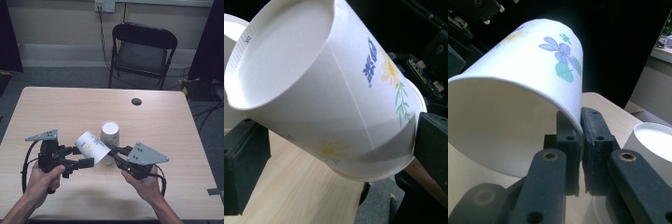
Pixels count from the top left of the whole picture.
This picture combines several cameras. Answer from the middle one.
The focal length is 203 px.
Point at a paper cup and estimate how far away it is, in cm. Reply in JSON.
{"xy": [321, 84], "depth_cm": 6.7}
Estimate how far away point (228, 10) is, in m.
1.249
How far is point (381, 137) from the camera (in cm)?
8.5
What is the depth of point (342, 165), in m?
0.106
